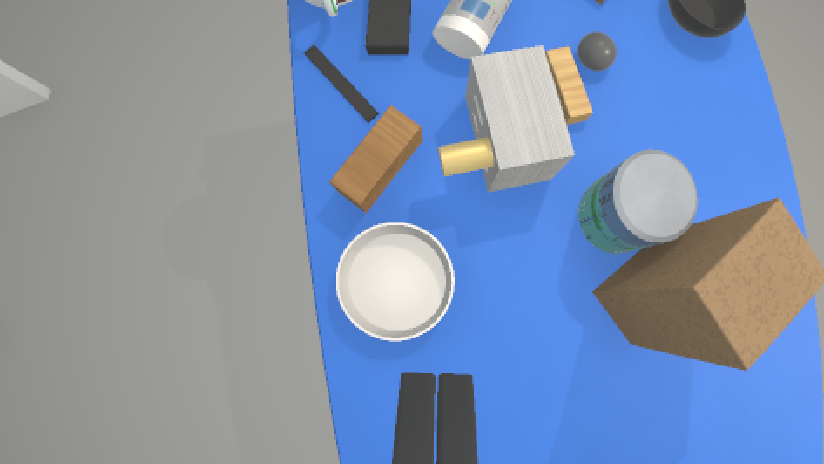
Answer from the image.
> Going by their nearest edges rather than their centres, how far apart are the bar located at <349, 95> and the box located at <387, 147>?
approx. 0.017 m
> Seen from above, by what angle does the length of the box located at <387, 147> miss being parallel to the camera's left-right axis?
approx. 53°
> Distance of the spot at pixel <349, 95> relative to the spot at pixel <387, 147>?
approx. 0.090 m
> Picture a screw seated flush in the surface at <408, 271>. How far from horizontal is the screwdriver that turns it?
approx. 90°
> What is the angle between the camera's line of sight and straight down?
approx. 7°
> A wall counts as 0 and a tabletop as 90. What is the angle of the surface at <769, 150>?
approx. 90°
